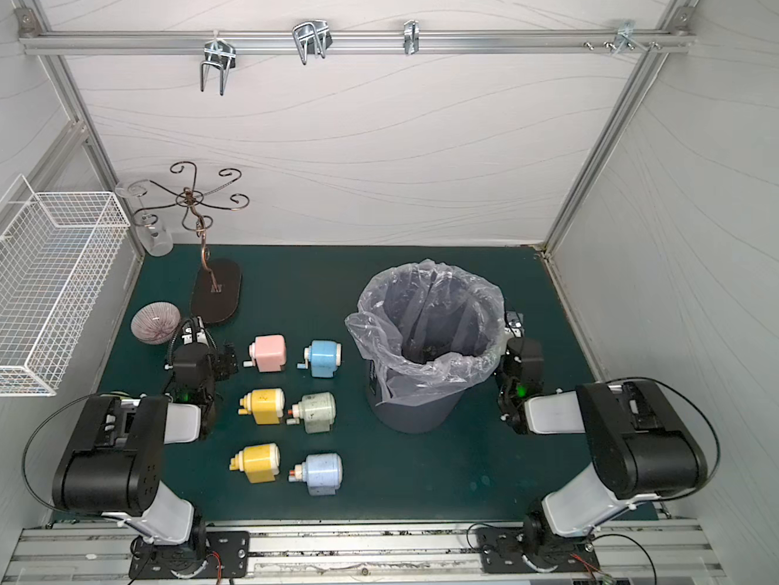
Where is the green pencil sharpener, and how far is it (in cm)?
(317, 412), 83.4 cm
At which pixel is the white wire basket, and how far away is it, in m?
(10, 316), 0.697 m
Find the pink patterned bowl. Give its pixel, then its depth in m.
(153, 322), 1.051 m
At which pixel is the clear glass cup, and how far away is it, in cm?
(156, 238), 100.4 cm
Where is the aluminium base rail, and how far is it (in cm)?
(38, 558), 76.0 cm
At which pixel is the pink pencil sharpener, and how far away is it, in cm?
(267, 353), 93.6 cm
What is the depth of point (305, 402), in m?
0.85
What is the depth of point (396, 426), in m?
0.90
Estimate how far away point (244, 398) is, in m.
0.86
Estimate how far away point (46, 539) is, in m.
0.78
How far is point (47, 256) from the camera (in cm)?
77.7
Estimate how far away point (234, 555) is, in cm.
74.6
